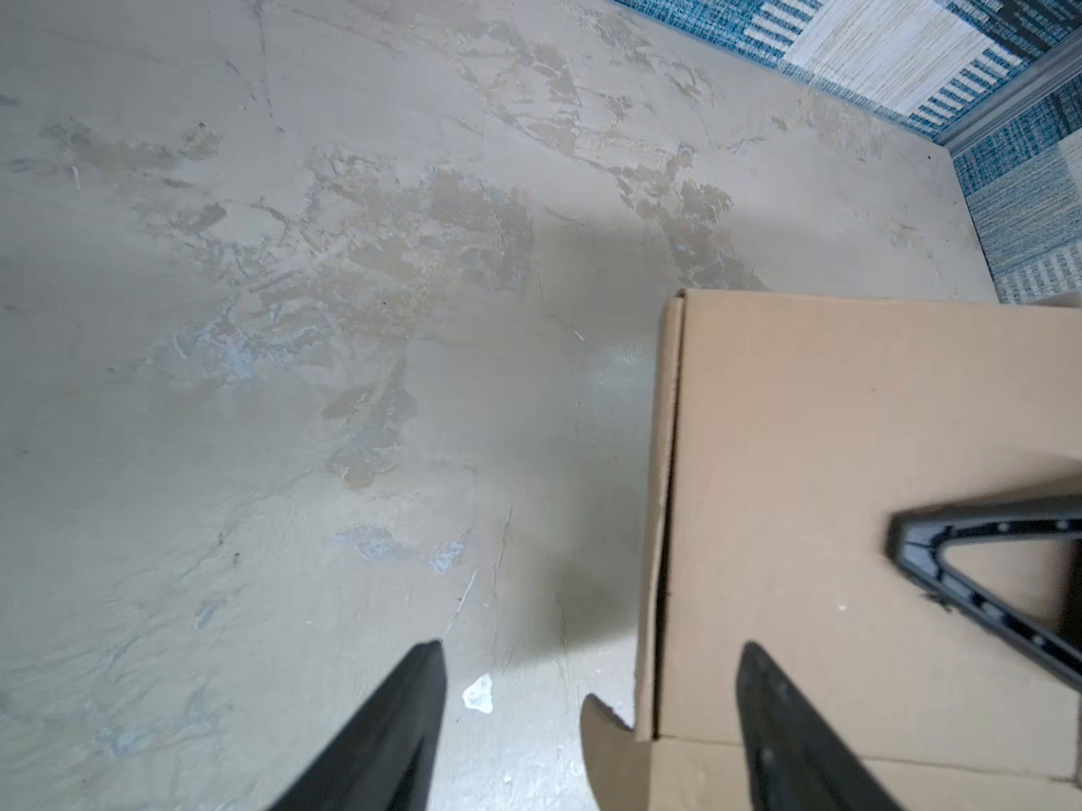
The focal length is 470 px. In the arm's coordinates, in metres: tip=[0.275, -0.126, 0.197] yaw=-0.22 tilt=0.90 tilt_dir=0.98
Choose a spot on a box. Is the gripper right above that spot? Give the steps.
Box: at (838, 412)
Where the gripper would land: (440, 621)
Error right in the picture: about 0.106 m
Error up in the picture: about 0.070 m
Picture right, in the arm's axes = (cos(yaw), sin(yaw)) = (cos(-0.22), sin(-0.22)) = (0.976, -0.218)
Picture up, in the arm's axes = (-sin(yaw), cos(yaw)) = (0.218, 0.976)
Move = error right * picture right + error up * picture up = 0.106 * (0.976, -0.218) + 0.070 * (0.218, 0.976) = (0.119, 0.045) m
New position = tip + move = (0.275, -0.126) + (0.119, 0.045) = (0.394, -0.081) m
Length of the move = sqrt(0.119^2 + 0.045^2) = 0.127 m
Lined up (within 0.02 m)? 0.127 >= 0.02, so no
